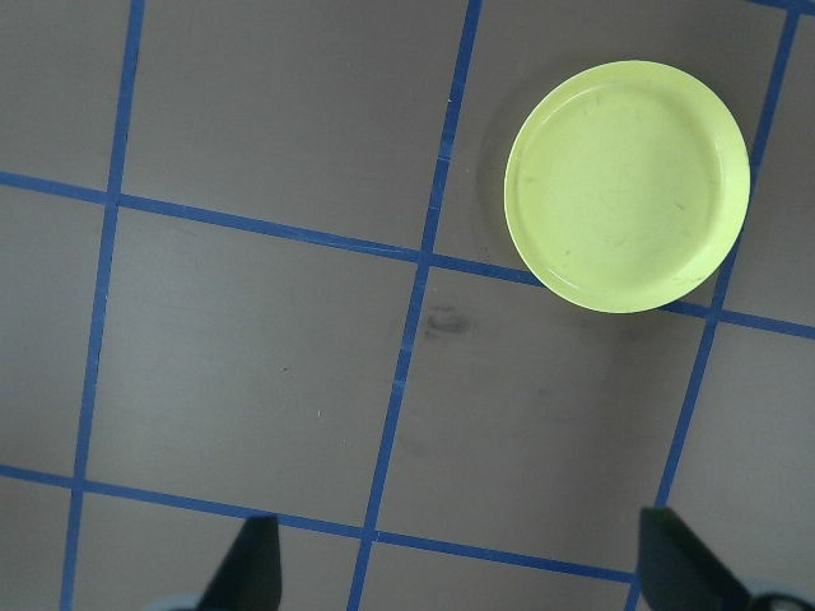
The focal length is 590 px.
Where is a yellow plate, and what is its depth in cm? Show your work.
Position in the image: (627, 181)
Opposite edges: (537, 276), (716, 97)
Size in the image = sqrt((716 - 537)^2 + (276 - 97)^2) = 253 px
Real size: about 18.3 cm
Distance = focal length * real size / size in the image = 590 * 18.3 / 253 = 42.7 cm
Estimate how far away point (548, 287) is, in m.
0.47
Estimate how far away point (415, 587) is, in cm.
50.9
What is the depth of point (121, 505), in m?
0.49
